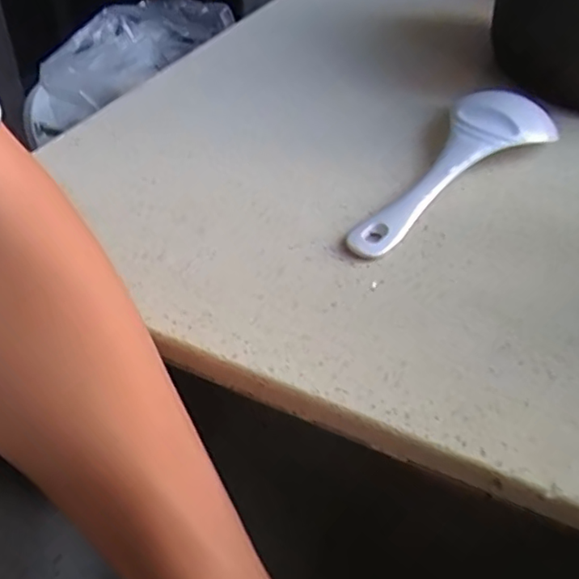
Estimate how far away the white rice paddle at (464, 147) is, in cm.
38.1
